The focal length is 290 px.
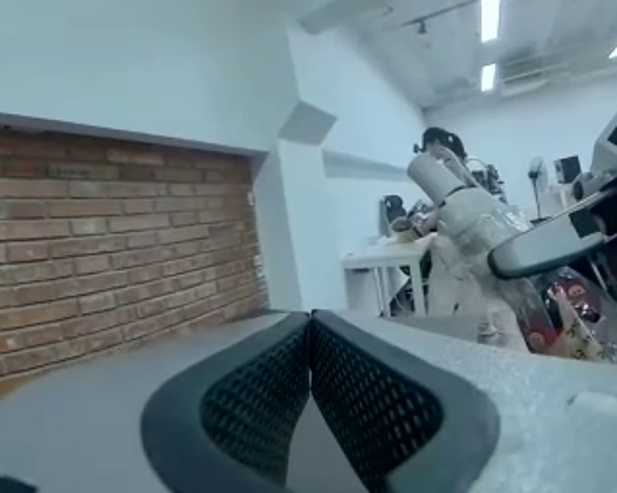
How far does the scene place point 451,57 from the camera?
11.282 feet

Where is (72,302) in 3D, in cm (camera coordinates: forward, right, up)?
(76.8, -70.0, -20.7)

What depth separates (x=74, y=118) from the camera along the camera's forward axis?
2.073ft

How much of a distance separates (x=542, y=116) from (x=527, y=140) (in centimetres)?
51.9

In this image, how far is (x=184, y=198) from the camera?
1.119m

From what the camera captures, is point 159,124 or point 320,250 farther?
point 320,250

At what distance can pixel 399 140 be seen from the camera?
350.9 cm

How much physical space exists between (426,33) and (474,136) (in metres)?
2.520

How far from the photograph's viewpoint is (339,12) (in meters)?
1.222

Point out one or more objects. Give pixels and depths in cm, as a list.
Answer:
- umbrella (474, 221): 22.5 cm

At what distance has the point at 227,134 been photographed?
1.123 metres

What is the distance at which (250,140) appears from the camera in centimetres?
124.1

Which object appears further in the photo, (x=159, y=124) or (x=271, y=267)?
(x=271, y=267)

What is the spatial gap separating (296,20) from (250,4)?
29.0cm

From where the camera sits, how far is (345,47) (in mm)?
2345

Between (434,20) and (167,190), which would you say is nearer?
(167,190)

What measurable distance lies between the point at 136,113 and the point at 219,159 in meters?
0.502

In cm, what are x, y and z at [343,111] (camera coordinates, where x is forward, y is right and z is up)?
(212.9, 28.2, 106.5)
